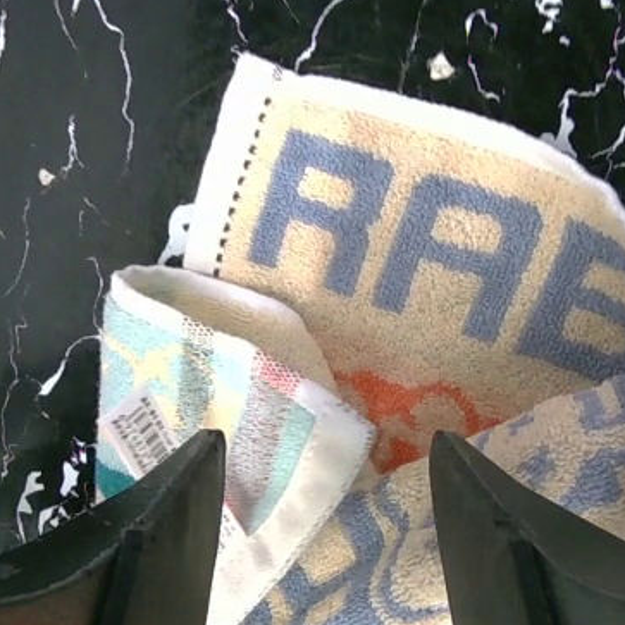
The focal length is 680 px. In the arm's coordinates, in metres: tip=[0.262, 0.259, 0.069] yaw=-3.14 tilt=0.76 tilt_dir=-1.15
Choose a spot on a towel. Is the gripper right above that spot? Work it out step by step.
Towel: at (470, 279)
Where the gripper would land: (365, 416)
Offset right in the picture ~ 0.021 m
Offset up in the picture ~ 0.034 m
Picture right, in the arm's axes = (cos(yaw), sin(yaw)) = (cos(-3.14), sin(-3.14)) = (-1.000, -0.002)
Picture up, in the arm's axes = (-sin(yaw), cos(yaw)) = (0.002, -1.000)
Move = offset right * picture right + offset up * picture up = 0.021 * (-1.000, -0.002) + 0.034 * (0.002, -1.000) = (-0.021, -0.034) m
New position = tip + move = (0.262, 0.259) + (-0.021, -0.034) = (0.241, 0.225) m
Distance to move = sqrt((-0.021)**2 + (-0.034)**2) = 0.040 m
Lined up (within 0.02 m)? 0.040 >= 0.02, so no
